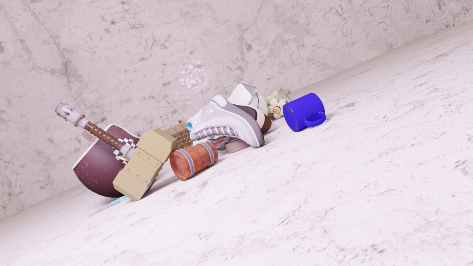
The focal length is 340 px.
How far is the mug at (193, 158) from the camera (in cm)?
93.8
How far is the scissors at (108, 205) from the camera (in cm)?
101.2
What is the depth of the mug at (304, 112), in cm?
89.2
